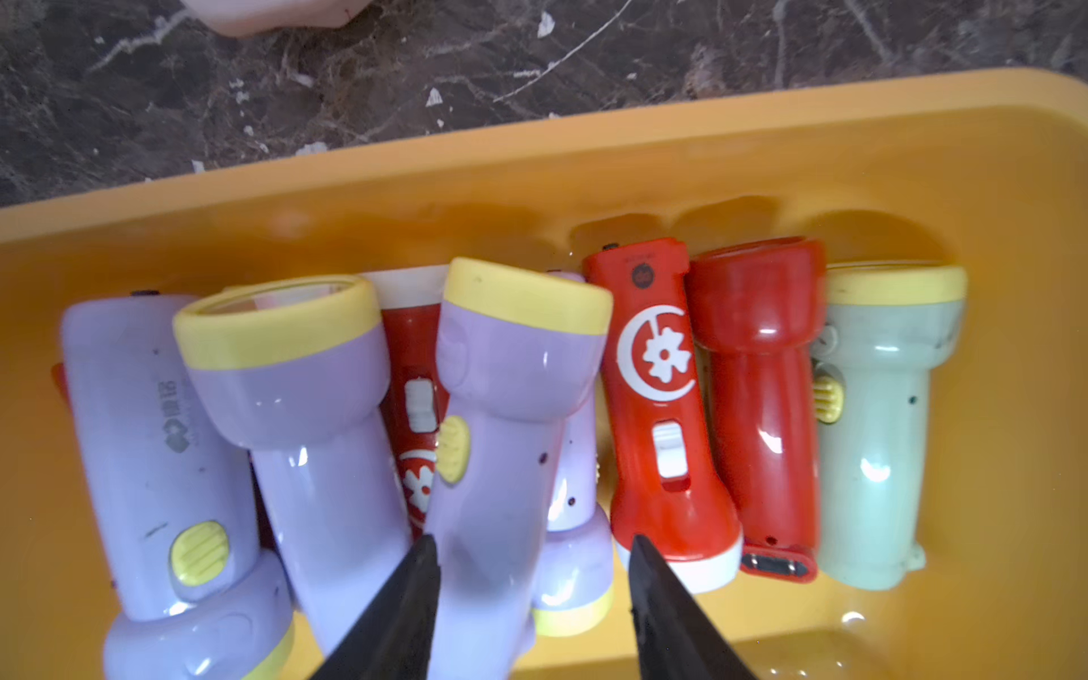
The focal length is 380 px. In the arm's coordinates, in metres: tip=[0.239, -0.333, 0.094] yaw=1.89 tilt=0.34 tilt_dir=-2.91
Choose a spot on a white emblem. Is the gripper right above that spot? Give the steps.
White emblem: pixel (663, 352)
Where the gripper would land: (533, 530)
Error right in the image ~ 0.046 m
Error up in the image ~ 0.041 m
Image right, in the arm's axes = (cos(yaw), sin(yaw)) = (cos(1.89), sin(1.89)) = (-0.314, 0.949)
Image up, in the arm's axes = (-sin(yaw), cos(yaw)) = (-0.949, -0.314)
Move = error right * image right + error up * image up = 0.046 * (-0.314, 0.949) + 0.041 * (-0.949, -0.314) = (-0.053, 0.031) m
Goal = tip + move = (0.239, -0.333) + (-0.053, 0.031) = (0.186, -0.302) m
Distance to move = sqrt((-0.053)**2 + 0.031**2) = 0.061 m
Lined up (within 0.02 m)? 0.061 >= 0.02, so no
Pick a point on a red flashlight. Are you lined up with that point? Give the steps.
Red flashlight: pixel (757, 303)
Where the gripper would land: (533, 530)
Error right in the image ~ 0.075 m
Error up in the image ~ 0.056 m
Image right, in the arm's axes = (cos(yaw), sin(yaw)) = (cos(1.89), sin(1.89)) = (-0.314, 0.949)
Image up, in the arm's axes = (-sin(yaw), cos(yaw)) = (-0.949, -0.314)
Move = error right * image right + error up * image up = 0.075 * (-0.314, 0.949) + 0.056 * (-0.949, -0.314) = (-0.077, 0.054) m
Goal = tip + move = (0.239, -0.333) + (-0.077, 0.054) = (0.162, -0.279) m
Distance to move = sqrt((-0.077)**2 + 0.054**2) = 0.094 m
Lined up (within 0.02 m)? 0.094 >= 0.02, so no
